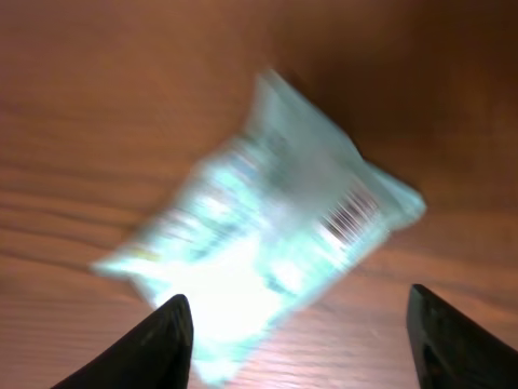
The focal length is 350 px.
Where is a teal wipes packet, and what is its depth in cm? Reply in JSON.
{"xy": [285, 209], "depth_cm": 16.7}
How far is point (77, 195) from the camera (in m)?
0.178
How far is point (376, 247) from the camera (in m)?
0.164
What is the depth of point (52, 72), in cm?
17.6
